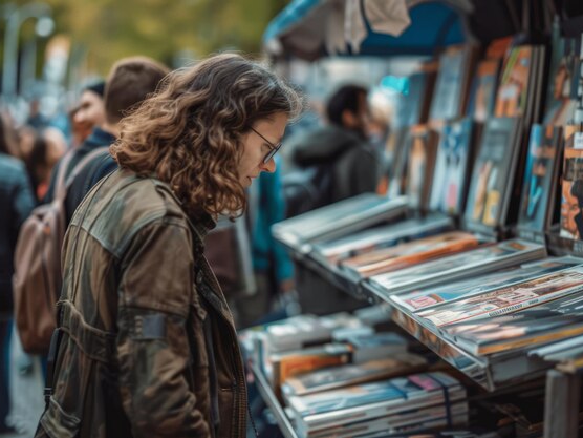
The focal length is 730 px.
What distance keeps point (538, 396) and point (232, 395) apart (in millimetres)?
1149

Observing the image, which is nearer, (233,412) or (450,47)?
(233,412)

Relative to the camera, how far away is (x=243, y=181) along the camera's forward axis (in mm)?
1985

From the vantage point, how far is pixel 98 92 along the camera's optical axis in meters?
3.95

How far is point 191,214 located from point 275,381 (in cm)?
141

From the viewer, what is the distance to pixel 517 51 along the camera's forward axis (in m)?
2.90

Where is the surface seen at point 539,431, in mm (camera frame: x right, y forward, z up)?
(783, 2309, -669)

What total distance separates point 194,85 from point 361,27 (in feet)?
4.16

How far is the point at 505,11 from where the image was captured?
3248mm

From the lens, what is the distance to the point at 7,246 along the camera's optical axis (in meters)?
4.69

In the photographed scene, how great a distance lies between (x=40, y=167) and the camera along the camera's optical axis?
5978 mm

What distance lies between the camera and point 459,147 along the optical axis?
3262 millimetres

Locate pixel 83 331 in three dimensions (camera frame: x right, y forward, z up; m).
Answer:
(-0.52, 1.82, -0.28)

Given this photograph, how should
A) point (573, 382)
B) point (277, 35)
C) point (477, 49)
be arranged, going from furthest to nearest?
point (277, 35), point (477, 49), point (573, 382)

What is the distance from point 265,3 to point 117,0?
223 inches

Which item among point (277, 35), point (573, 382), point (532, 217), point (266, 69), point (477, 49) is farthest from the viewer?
point (277, 35)

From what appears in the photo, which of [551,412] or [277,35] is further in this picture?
[277,35]

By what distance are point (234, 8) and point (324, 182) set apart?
47.5ft

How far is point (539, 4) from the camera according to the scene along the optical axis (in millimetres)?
3044

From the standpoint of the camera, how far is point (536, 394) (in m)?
2.55

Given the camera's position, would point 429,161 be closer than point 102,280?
No

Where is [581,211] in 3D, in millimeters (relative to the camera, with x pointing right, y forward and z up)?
(910, 2293, 23)

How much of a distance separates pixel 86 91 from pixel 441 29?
6.73 feet
